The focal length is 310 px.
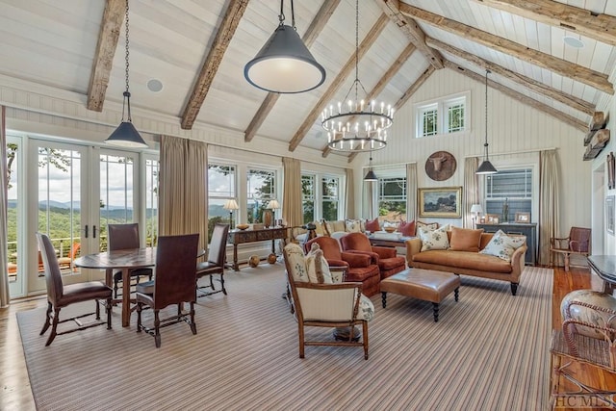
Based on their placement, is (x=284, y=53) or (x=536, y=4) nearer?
(x=284, y=53)

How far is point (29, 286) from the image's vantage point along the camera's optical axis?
15.4 ft

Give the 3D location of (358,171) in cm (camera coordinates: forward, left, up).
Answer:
(1057, -173, 115)

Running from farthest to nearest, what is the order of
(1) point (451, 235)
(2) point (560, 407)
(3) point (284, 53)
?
1. (1) point (451, 235)
2. (2) point (560, 407)
3. (3) point (284, 53)

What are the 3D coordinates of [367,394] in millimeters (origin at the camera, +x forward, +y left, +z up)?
(2299, -441, -1405)

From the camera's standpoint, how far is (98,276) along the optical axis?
5445mm

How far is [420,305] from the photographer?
4277 millimetres

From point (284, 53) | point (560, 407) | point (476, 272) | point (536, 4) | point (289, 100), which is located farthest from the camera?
point (289, 100)

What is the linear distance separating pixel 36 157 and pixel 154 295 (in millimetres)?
3465

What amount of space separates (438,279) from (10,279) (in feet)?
20.0

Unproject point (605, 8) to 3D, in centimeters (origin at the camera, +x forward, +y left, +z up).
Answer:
(270, -260, 172)

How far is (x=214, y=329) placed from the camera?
349 cm

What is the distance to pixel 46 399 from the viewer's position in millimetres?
2229

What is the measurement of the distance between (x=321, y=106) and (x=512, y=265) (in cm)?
517

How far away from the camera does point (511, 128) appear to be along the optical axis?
7.54 meters

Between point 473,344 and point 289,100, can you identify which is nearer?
point 473,344

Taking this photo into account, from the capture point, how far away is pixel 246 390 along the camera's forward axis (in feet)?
7.74

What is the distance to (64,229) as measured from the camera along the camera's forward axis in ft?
16.5

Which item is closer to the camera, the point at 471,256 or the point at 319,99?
the point at 471,256

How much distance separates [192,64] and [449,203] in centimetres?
711

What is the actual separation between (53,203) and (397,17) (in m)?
6.86

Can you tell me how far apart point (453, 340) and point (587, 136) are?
4.73 metres

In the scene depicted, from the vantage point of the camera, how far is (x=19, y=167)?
15.0ft
